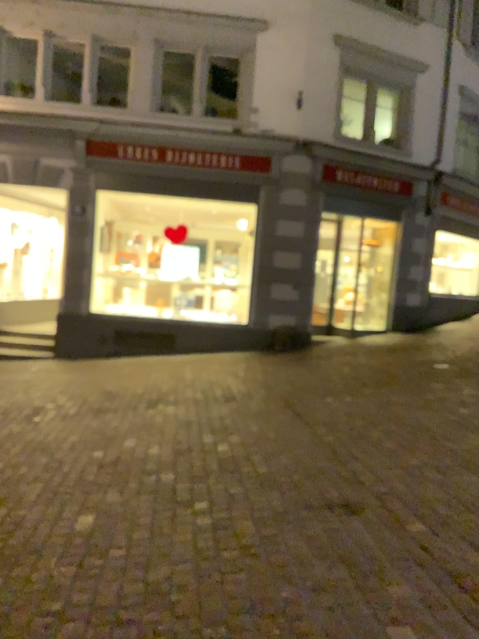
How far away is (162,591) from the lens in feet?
7.22

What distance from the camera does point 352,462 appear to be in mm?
3664

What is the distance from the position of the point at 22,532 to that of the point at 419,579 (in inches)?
77.2

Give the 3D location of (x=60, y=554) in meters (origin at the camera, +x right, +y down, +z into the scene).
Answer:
(-0.85, 1.15, 2.54)

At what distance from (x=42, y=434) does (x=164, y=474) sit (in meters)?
1.63

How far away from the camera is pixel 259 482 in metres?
3.36

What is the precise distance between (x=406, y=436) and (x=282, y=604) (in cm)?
238

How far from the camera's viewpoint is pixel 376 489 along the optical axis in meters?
3.19

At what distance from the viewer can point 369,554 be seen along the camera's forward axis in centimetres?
244

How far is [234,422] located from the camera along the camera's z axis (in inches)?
190

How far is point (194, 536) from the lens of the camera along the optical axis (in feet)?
8.75

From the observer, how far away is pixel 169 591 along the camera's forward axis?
2.20m

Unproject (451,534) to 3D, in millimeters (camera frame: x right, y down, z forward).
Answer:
(1038, 1079, 2613)

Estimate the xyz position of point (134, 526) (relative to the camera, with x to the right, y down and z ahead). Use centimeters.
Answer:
(-54, 112, 281)

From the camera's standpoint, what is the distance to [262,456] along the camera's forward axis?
3834 millimetres
